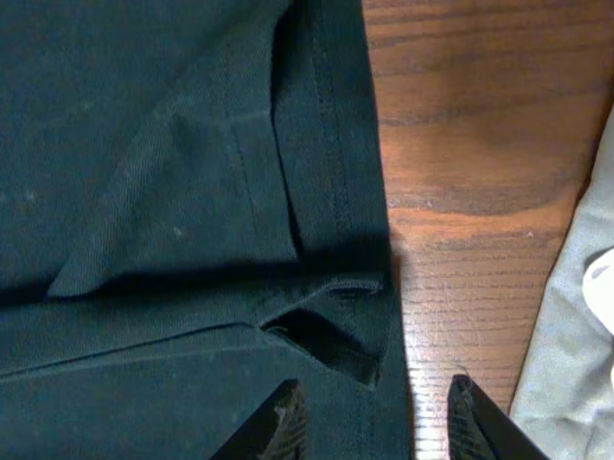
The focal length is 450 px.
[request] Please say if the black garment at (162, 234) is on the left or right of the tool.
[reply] Left
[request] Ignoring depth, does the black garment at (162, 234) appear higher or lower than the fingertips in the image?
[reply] Higher
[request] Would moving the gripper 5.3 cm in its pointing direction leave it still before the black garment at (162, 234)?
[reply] Yep
